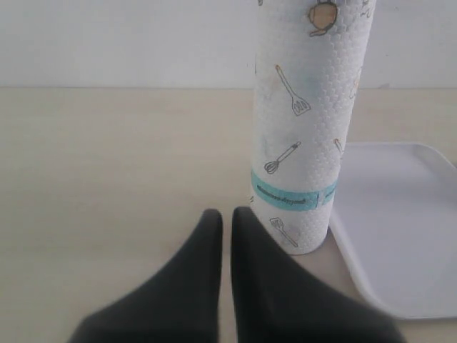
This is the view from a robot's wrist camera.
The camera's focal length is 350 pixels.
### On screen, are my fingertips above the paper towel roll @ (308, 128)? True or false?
false

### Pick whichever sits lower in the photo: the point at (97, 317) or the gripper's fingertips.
the point at (97, 317)

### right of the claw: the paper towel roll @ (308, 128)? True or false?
true

